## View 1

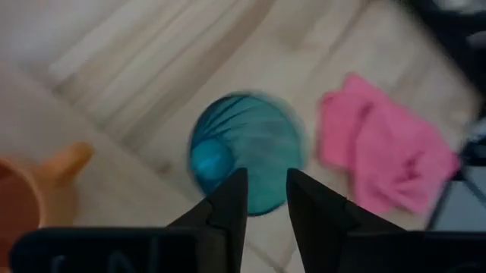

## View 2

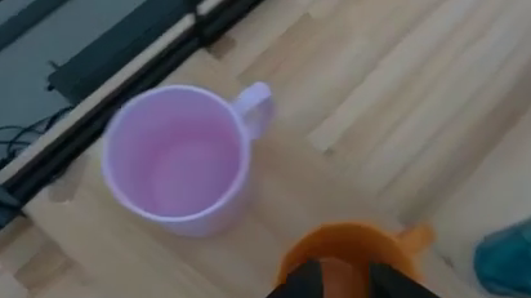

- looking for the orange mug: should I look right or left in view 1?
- left
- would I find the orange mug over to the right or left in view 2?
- right
